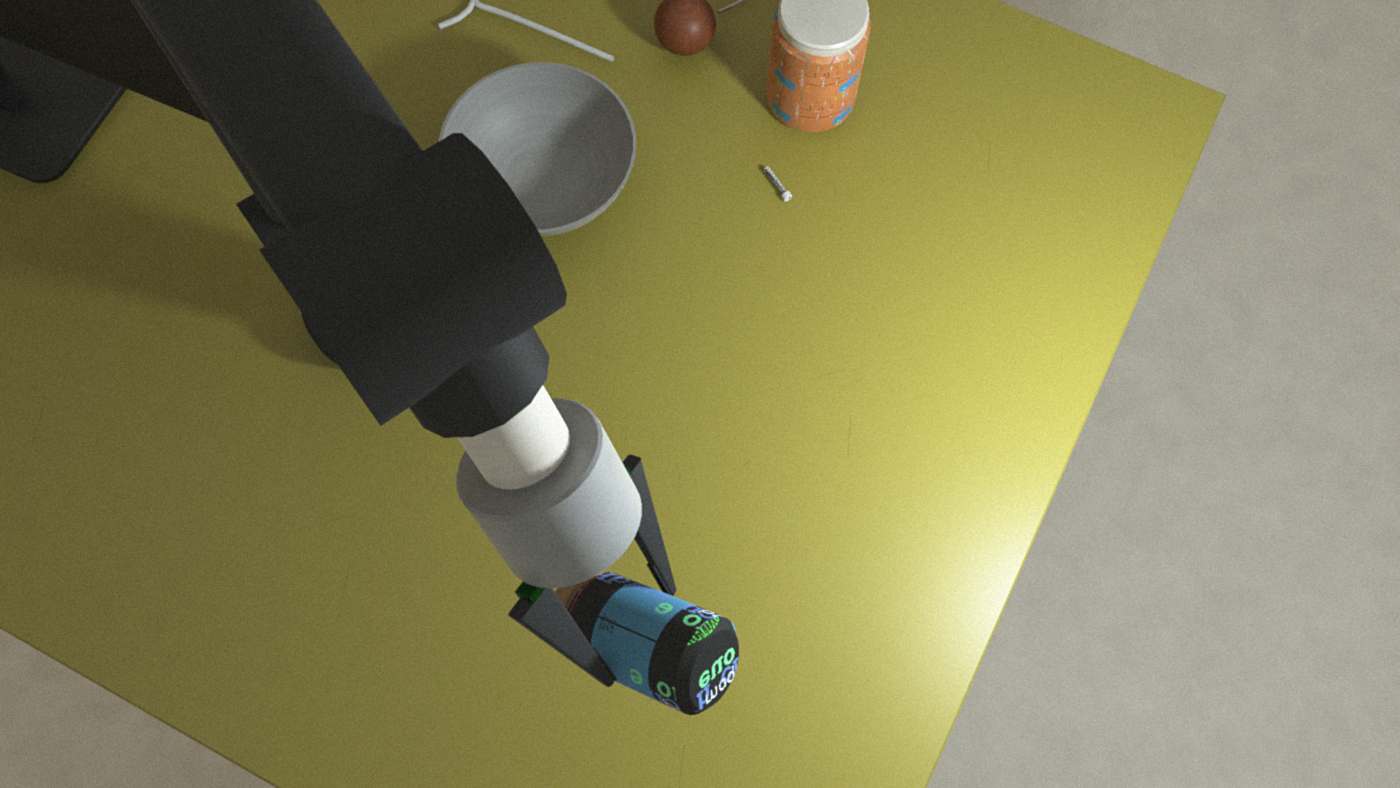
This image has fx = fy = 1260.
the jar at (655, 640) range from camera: 0.7 metres
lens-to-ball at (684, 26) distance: 1.2 metres
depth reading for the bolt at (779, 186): 1.2 metres
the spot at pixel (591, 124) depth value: 1.2 metres
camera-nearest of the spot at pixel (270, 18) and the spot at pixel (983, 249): the spot at pixel (270, 18)
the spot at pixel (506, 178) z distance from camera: 1.2 metres
